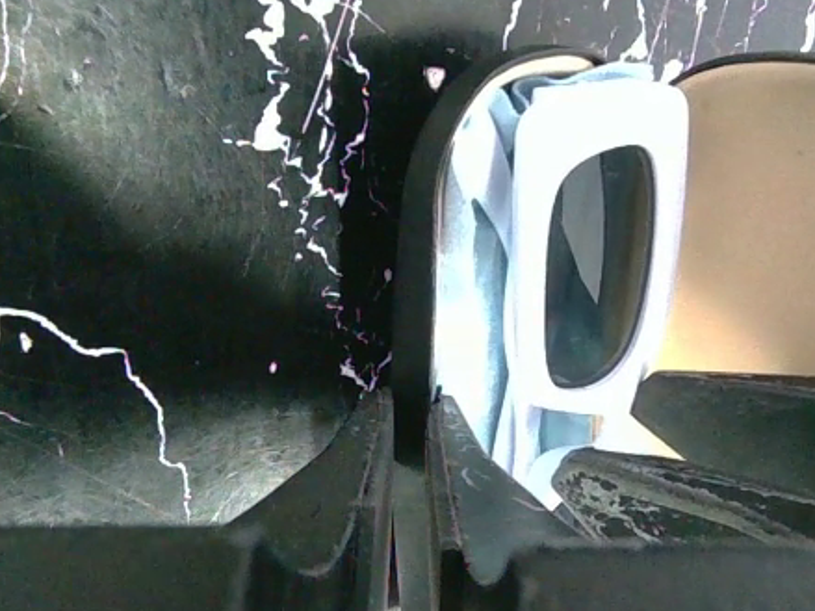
lateral correction for the sunglasses at (665, 218):
right
the sunglasses at (665, 218) depth value (mm):
142
